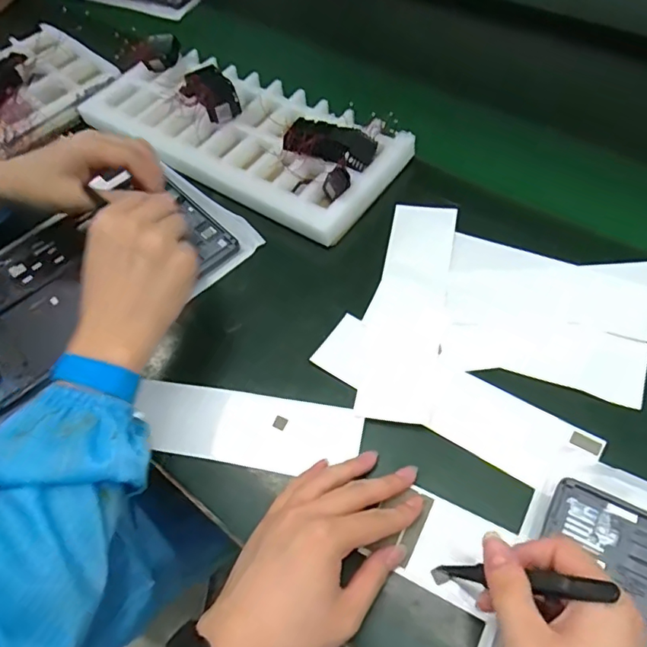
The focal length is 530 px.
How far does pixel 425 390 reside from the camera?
16.16 inches

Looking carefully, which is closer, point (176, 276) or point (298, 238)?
point (176, 276)

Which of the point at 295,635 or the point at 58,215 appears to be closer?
the point at 295,635

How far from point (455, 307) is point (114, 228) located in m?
0.28

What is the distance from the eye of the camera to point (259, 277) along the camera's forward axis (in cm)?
48.1

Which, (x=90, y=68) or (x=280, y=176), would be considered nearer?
(x=280, y=176)

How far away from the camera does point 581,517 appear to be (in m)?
0.35

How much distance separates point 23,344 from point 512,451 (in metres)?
0.41

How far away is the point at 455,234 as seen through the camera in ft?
1.60

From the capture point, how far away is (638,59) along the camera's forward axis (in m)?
0.64

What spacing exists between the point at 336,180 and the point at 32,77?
45.0 centimetres

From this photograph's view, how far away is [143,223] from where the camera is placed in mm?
375

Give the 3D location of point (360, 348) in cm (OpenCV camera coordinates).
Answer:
(3.0, 2.1, 43.7)

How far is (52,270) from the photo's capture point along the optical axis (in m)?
0.52

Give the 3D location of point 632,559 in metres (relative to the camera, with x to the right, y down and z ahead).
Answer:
(0.192, 0.147, 0.331)

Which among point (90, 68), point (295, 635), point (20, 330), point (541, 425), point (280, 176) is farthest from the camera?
point (90, 68)

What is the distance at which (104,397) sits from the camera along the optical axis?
0.34 metres

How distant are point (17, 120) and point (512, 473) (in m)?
0.64

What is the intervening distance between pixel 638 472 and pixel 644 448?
0.02 meters

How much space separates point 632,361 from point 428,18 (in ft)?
1.63

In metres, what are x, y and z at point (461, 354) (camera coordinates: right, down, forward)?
(0.111, 0.025, 0.428)

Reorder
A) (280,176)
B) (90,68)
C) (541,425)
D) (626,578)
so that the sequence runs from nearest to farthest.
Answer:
(626,578) < (541,425) < (280,176) < (90,68)

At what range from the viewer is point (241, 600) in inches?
11.93
